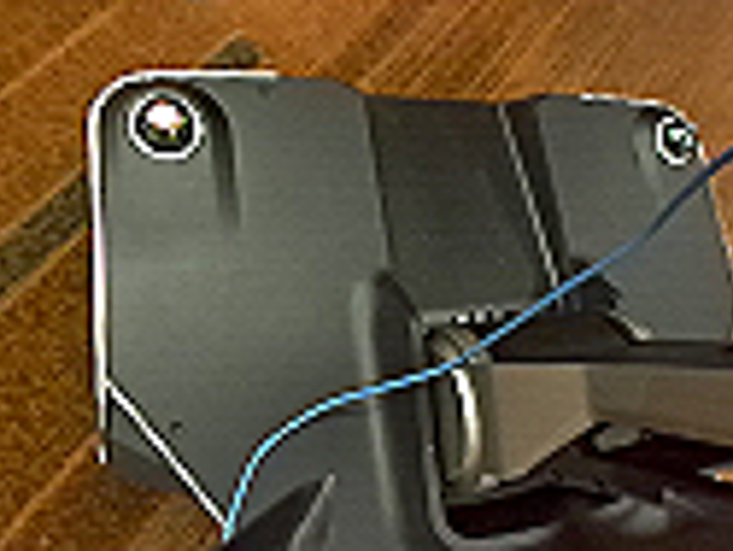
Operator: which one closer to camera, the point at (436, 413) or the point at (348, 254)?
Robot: The point at (436, 413).
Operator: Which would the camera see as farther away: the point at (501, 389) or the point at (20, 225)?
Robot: The point at (20, 225).
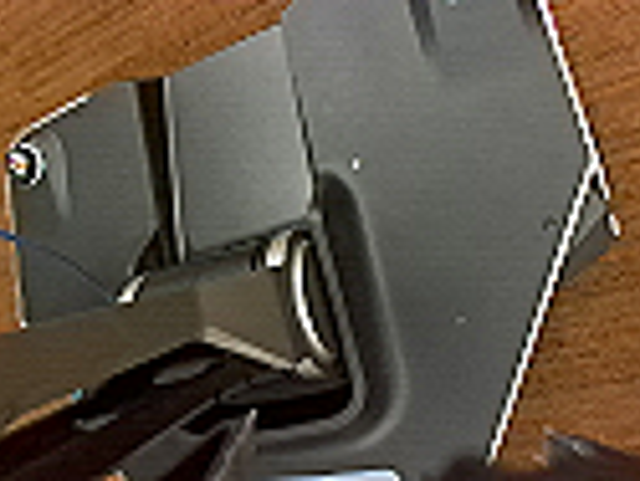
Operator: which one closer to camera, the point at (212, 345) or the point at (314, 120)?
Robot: The point at (212, 345).
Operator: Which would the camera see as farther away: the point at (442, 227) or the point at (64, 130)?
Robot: The point at (64, 130).
